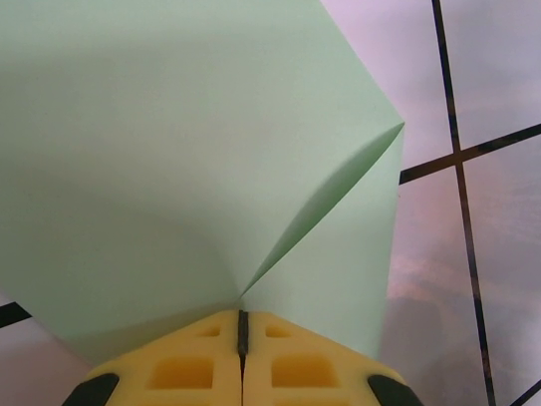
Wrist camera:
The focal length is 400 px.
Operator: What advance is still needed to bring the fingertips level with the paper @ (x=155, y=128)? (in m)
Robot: 0.013
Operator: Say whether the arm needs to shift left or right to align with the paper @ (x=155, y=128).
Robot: left
